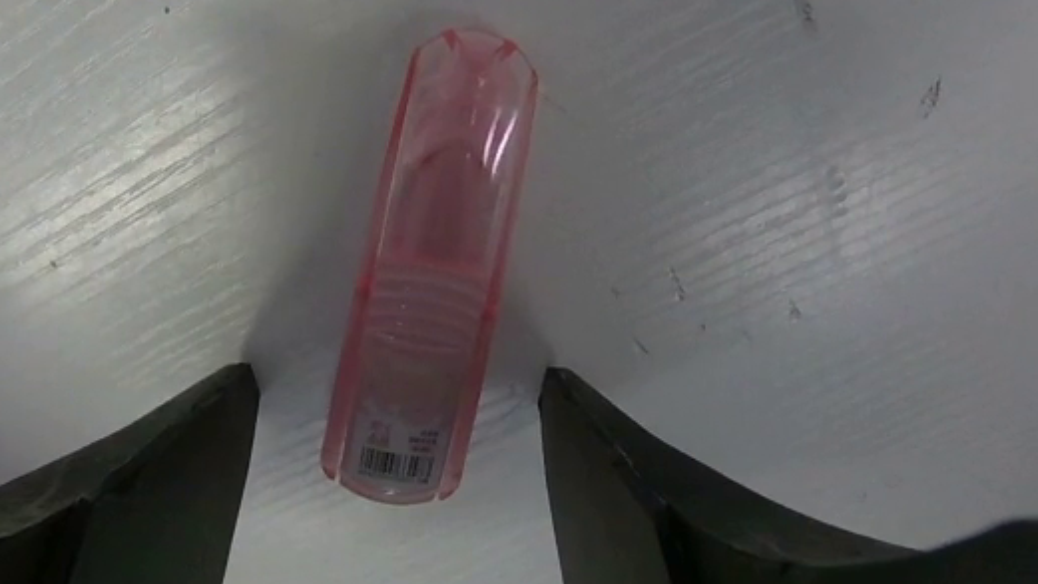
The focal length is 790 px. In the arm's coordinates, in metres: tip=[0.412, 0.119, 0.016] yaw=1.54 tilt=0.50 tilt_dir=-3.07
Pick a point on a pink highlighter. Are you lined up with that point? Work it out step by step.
Pink highlighter: at (429, 292)
Where the gripper would land: (395, 387)
Offset right in the image ≈ 0.007 m
Offset up in the image ≈ 0.024 m
Image right, in the arm's axes = (cos(yaw), sin(yaw)) = (cos(1.54), sin(1.54)) = (0.031, 1.000)
Image up, in the arm's axes = (-sin(yaw), cos(yaw)) = (-1.000, 0.031)
Move = offset right × image right + offset up × image up = 0.007 × (0.031, 1.000) + 0.024 × (-1.000, 0.031) = (-0.024, 0.008) m
New position = tip + move = (0.412, 0.119) + (-0.024, 0.008) = (0.388, 0.127) m
Distance to move = √((-0.024)² + 0.008²) = 0.025 m
Lined up (within 0.02 m)? 0.025 ≥ 0.02, so no
